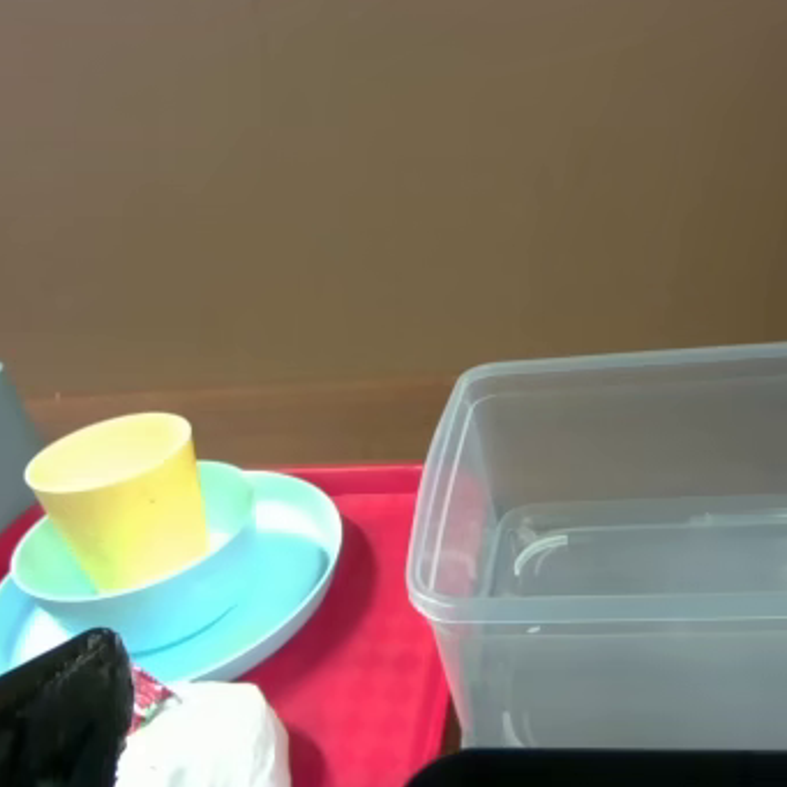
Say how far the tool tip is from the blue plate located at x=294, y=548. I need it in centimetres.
33.6 centimetres

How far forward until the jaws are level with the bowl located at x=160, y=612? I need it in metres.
0.193 metres

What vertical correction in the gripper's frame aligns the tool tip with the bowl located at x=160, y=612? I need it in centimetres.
down 16.1 centimetres

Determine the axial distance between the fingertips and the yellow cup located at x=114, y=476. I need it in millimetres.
232 millimetres

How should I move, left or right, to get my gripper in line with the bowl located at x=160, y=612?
left

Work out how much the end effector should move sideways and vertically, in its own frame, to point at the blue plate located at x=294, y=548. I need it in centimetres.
left 10.8 centimetres, down 17.6 centimetres

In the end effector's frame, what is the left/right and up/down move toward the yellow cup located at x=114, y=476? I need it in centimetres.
left 17.9 centimetres, down 11.2 centimetres

